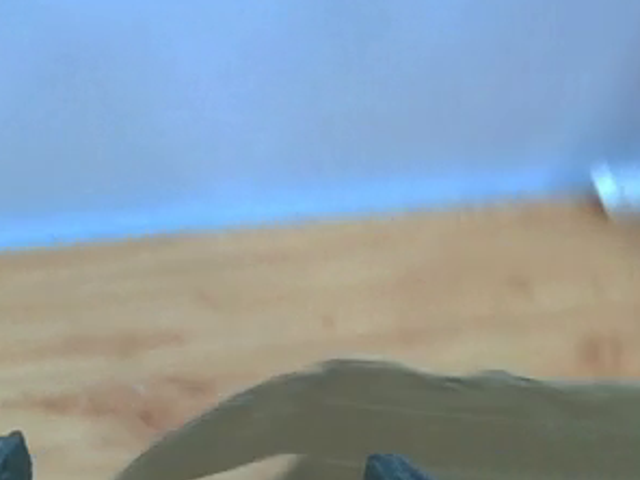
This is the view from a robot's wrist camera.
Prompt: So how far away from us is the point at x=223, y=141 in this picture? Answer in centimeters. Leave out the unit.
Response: 60.0

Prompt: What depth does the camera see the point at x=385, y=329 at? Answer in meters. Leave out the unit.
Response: 0.589

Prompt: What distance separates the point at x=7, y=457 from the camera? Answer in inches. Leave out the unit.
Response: 5.0

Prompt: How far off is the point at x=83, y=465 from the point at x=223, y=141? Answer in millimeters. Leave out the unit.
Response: 247

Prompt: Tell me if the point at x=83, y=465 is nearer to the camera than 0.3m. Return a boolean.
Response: False

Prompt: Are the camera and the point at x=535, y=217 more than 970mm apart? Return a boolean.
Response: False

